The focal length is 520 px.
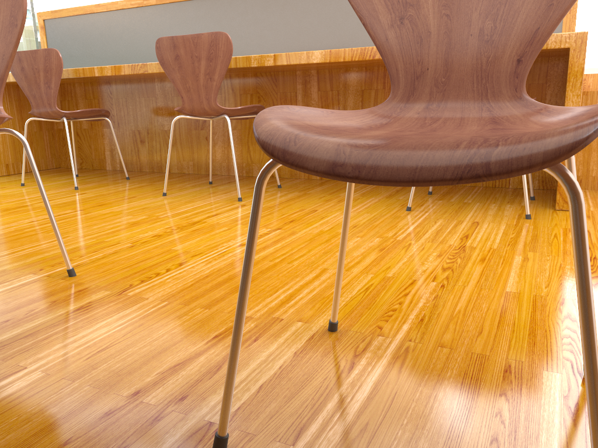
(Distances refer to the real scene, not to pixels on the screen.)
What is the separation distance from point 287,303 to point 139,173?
2.36 m

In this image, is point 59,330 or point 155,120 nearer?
point 59,330

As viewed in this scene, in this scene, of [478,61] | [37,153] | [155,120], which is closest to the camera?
[478,61]

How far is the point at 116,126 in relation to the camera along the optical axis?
328 centimetres

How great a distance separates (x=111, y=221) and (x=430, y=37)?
4.75ft

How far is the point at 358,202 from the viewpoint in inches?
82.6

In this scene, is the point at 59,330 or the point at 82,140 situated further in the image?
the point at 82,140

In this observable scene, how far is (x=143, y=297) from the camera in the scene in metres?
1.12

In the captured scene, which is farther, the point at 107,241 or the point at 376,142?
the point at 107,241

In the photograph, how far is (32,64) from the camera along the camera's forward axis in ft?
8.36

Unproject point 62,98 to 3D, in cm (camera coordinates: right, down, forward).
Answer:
(-157, -84, 344)

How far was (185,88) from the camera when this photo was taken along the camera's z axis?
222 centimetres

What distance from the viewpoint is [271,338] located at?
3.00ft

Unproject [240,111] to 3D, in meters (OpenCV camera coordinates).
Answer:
(-0.25, -0.48, 2.23)

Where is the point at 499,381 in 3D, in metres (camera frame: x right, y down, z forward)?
(0.29, 0.23, 0.76)

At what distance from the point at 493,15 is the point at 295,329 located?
60 cm

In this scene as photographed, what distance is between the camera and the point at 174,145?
3.11 metres

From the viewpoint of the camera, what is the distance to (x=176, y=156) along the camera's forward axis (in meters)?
3.13

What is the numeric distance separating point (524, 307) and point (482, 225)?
2.27 ft

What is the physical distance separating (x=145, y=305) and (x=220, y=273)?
24 cm

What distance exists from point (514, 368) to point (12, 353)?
2.69 feet

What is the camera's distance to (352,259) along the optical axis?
135 cm

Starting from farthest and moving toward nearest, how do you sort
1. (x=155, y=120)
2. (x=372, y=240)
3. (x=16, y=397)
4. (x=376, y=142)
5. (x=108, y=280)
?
(x=155, y=120) > (x=372, y=240) > (x=108, y=280) > (x=16, y=397) > (x=376, y=142)
